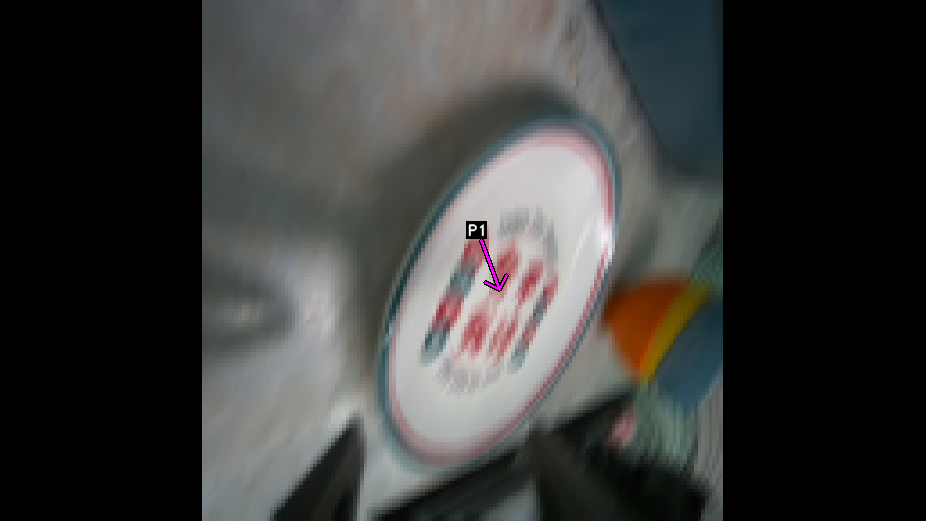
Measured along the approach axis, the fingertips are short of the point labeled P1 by 9.2 cm.
